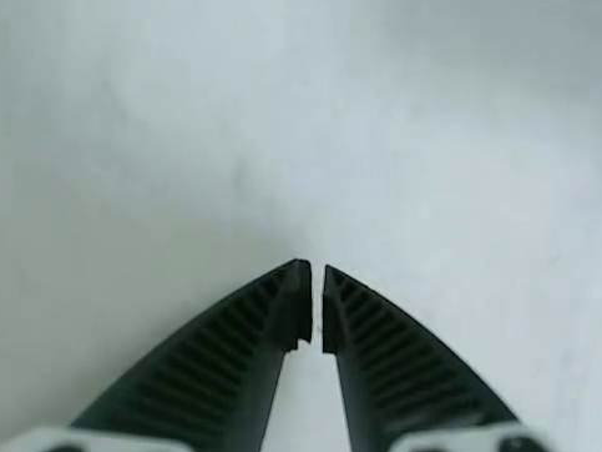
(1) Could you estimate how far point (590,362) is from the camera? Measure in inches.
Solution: 5.4 in
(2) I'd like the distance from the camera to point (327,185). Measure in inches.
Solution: 5.3 in
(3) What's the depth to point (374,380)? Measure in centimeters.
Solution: 9.4 cm
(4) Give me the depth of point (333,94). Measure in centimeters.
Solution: 13.5 cm
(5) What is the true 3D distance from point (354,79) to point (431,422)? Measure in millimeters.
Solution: 83 mm
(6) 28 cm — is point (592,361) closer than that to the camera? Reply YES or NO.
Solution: YES
